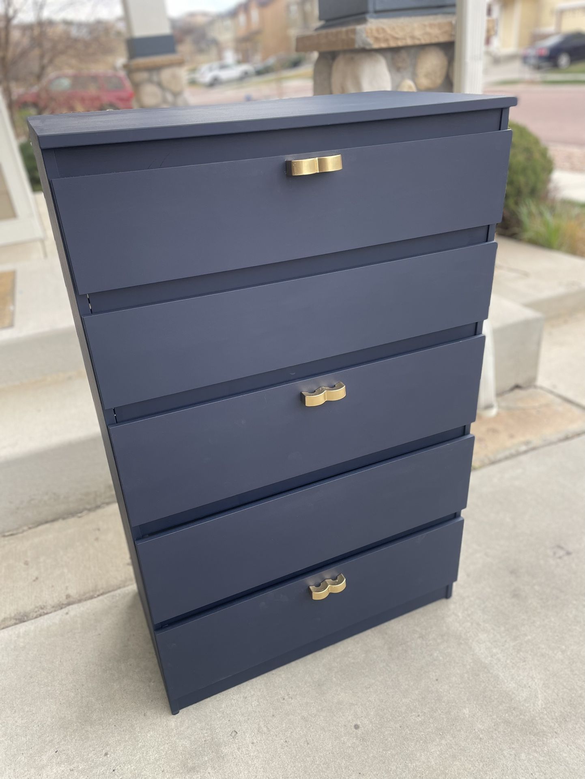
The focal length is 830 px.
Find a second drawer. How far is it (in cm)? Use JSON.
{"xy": [284, 323], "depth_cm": 129.2}
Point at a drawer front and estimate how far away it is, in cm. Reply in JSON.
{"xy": [273, 208], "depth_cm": 121.6}
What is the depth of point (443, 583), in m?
1.74
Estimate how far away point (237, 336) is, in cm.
126.8
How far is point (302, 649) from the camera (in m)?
1.66
